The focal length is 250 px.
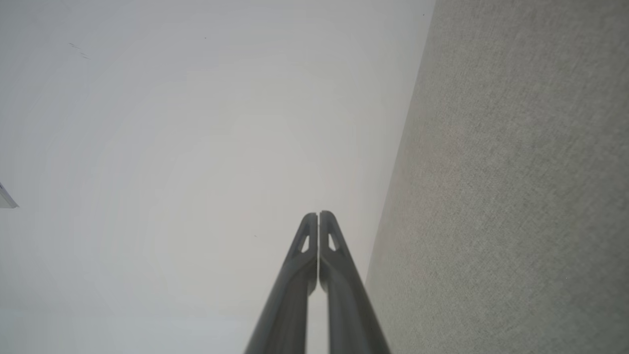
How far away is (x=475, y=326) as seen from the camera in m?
0.198

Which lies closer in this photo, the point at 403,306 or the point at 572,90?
the point at 572,90

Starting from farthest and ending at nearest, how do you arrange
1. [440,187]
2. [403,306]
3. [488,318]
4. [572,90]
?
[403,306]
[440,187]
[488,318]
[572,90]

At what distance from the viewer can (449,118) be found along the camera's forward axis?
242mm

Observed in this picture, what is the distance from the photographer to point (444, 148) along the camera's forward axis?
25.0 centimetres

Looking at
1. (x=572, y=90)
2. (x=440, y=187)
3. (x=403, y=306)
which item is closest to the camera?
(x=572, y=90)

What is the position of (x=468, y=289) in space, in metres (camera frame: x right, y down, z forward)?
(0.132, 0.096, 0.207)

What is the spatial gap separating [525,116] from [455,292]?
0.543 ft

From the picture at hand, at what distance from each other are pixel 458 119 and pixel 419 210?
0.127m

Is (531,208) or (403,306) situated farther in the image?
(403,306)

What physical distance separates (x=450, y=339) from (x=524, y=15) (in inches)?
10.89

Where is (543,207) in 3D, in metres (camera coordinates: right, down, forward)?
(0.135, 0.018, 0.140)

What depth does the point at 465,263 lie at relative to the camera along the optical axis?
0.212m

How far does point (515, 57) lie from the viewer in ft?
0.521

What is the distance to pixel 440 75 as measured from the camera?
26.5 cm

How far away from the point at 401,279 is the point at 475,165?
23.6cm

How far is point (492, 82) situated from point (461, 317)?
20.2cm

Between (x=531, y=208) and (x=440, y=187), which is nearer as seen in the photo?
(x=531, y=208)

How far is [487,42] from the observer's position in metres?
0.187

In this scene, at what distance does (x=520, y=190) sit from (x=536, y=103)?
0.179 ft

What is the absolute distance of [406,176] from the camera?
0.359m

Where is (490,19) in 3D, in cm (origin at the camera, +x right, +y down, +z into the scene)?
(13.7, -12.2, 18.3)

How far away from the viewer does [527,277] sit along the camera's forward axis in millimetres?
150
